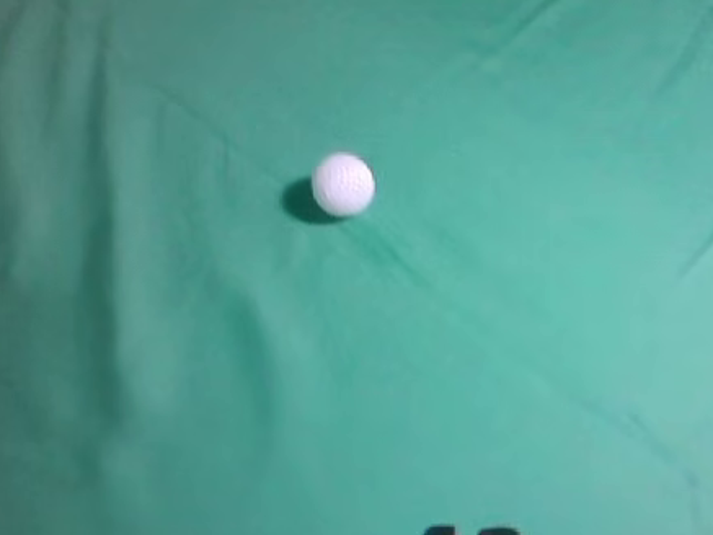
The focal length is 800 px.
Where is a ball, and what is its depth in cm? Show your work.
Location: (343, 180)
Opposite edges: (343, 152), (343, 216)
Span in pixels = 216 − 152 = 64 px
Actual span ≈ 3.9 cm
Distance = focal length × actual span ÷ span in pixels = 800 × 3.9 ÷ 64 = 48.8 cm
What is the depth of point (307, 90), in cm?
58.6
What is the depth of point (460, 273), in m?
0.50
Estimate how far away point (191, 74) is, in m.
0.61
